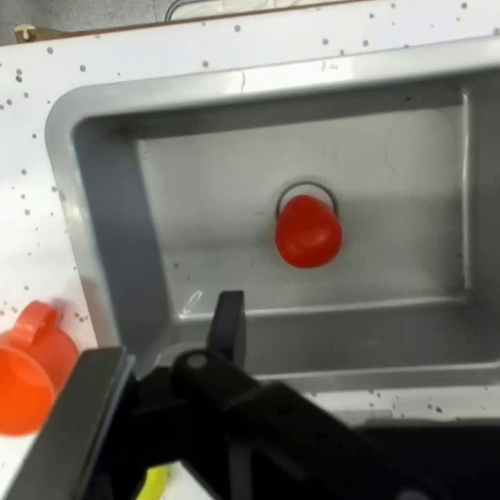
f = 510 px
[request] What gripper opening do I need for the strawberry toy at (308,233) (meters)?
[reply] 0.040 meters
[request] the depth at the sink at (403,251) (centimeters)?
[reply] 34.4 centimeters
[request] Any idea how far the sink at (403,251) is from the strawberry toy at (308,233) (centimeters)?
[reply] 7.8 centimeters
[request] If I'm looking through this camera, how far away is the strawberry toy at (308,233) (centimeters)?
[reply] 30.2 centimeters
